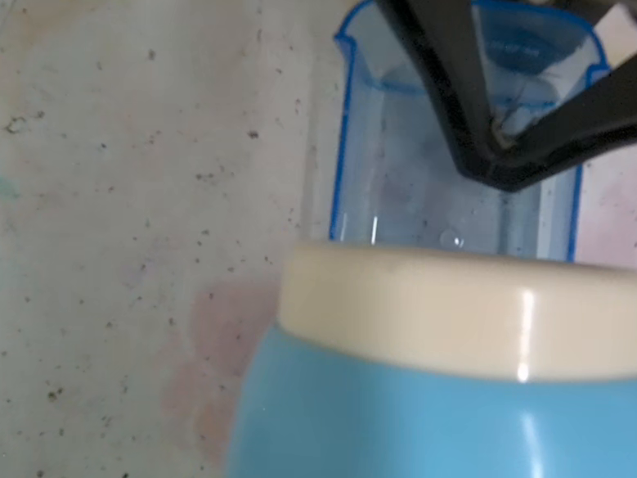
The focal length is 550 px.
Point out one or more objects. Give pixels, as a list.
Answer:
- clear blue tray (388, 171)

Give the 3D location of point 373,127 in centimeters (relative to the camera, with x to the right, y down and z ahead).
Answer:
(1.5, -2.7, 14.4)

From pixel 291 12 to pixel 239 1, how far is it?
0.014 meters

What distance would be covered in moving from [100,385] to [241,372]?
0.117 ft

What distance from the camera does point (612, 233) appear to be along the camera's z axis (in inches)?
4.96

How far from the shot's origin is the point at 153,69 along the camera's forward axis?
0.160 m

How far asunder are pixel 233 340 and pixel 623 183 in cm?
10.5

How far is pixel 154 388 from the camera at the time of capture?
0.486 ft

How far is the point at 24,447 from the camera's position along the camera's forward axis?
154mm

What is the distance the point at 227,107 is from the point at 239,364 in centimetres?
6.2

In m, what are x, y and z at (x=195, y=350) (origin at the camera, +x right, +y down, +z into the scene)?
(-0.029, 0.027, 0.147)

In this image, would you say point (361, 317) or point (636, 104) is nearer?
point (361, 317)

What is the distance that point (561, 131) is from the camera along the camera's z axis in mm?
93

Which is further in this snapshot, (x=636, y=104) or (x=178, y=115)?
(x=178, y=115)

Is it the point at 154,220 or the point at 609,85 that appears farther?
the point at 154,220

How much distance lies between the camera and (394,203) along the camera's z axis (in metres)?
0.140

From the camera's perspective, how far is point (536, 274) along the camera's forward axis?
53mm

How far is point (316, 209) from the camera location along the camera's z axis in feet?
0.474
